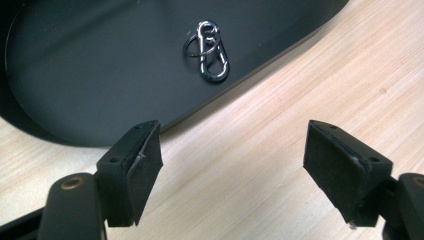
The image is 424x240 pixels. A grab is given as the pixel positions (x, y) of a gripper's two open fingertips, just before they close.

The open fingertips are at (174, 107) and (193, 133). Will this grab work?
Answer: No

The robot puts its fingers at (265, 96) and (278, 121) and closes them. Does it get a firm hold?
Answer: No

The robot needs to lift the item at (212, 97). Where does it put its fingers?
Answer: [[225, 72], [244, 96]]

